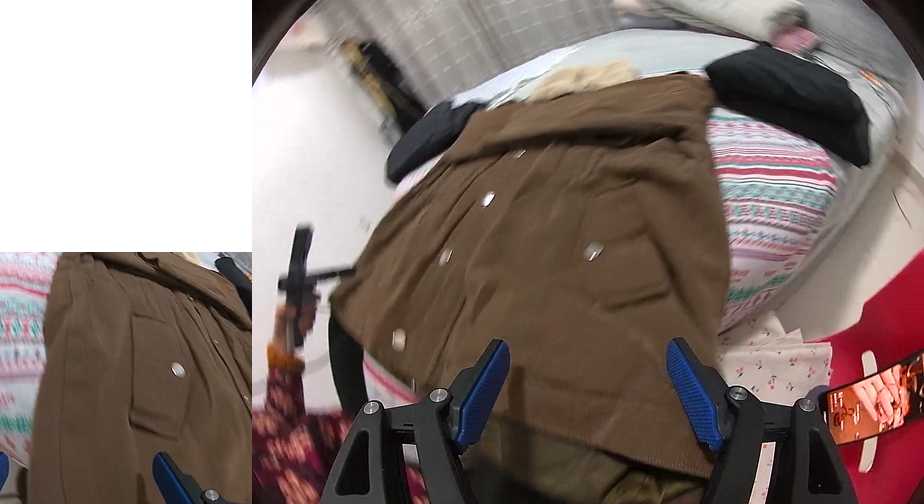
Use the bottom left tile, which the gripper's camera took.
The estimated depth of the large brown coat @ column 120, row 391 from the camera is 160 millimeters.
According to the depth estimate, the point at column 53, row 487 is 98 millimeters from the camera.
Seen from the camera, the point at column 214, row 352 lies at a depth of 270 millimeters.
